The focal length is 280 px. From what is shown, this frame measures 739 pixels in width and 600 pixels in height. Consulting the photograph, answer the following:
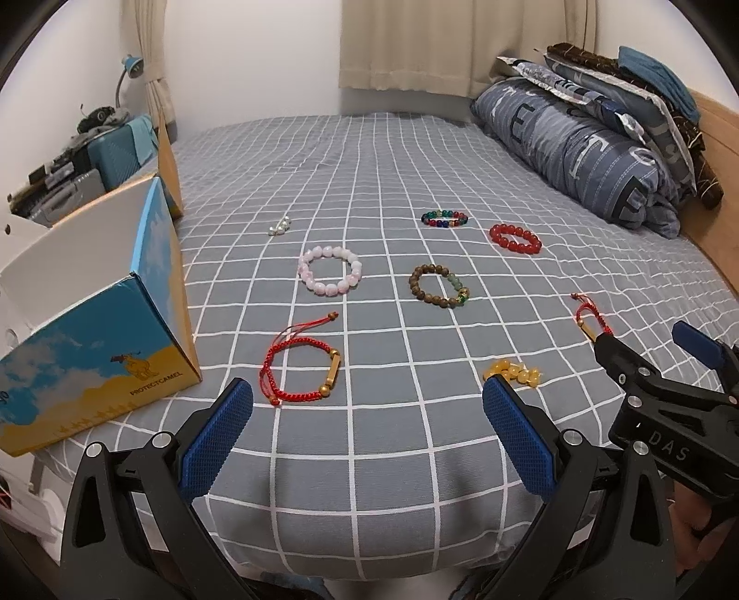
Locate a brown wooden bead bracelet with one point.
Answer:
(439,286)

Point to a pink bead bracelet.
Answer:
(331, 270)

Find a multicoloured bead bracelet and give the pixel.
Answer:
(444, 217)

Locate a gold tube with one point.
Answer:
(332,370)

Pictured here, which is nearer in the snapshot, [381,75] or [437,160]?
[437,160]

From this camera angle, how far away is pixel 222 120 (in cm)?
100.3

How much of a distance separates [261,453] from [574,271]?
0.420m

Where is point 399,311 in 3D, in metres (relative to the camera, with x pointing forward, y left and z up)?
(0.261, -0.029, -0.008)

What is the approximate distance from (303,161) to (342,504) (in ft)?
2.511

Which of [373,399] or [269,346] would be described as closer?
[373,399]

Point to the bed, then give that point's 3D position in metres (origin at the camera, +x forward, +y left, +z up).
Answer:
(369,484), at (0.146, -0.001, -0.109)

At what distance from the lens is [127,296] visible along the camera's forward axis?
12.5 cm

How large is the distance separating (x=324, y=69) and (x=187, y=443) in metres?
1.330

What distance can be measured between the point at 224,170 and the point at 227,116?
0.627 metres

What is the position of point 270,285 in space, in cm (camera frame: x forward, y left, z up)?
(28.7, 10.1, 1.9)

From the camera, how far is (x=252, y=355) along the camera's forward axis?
0.728 feet

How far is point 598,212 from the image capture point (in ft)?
1.667

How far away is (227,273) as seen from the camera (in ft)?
0.989

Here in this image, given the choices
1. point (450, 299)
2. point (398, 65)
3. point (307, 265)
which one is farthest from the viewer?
point (398, 65)

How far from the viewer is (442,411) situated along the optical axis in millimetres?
183

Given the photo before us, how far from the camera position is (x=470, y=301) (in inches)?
10.80

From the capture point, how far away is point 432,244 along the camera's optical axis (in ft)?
1.150

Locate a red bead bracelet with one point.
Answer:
(514, 238)
